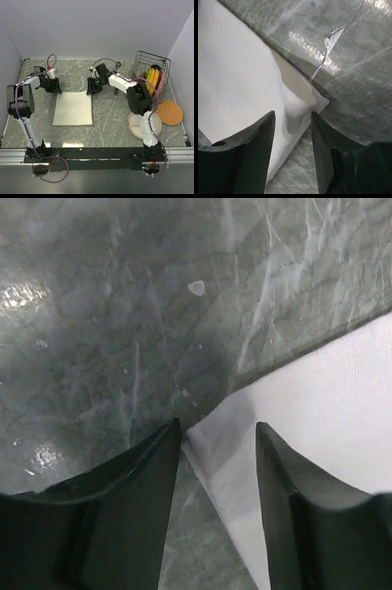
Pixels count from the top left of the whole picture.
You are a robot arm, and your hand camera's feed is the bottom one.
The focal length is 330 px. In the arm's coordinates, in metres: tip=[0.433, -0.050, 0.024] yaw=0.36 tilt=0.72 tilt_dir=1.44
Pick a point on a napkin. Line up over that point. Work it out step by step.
Napkin: at (383, 403)
Where the gripper would land: (208, 419)
Offset right in the image: about 0.113 m
Offset up in the image: about -0.005 m (measured parallel to the ground, though from here the point appears above the landing spot)
Image right, in the arm's axes = (cos(yaw), sin(yaw)) = (cos(0.36), sin(0.36)) = (0.936, 0.352)
Image up, in the arm's axes = (-sin(yaw), cos(yaw)) = (-0.352, 0.936)
Move = offset right * image right + offset up * image up = 0.113 * (0.936, 0.352) + (-0.005) * (-0.352, 0.936) = (0.108, 0.035) m
New position = tip + move = (0.433, -0.050) + (0.108, 0.035) = (0.541, -0.015) m
Length of the move = sqrt(0.108^2 + 0.035^2) = 0.114 m
Lined up to begin with (within 0.02 m)? 0.114 >= 0.02, so no
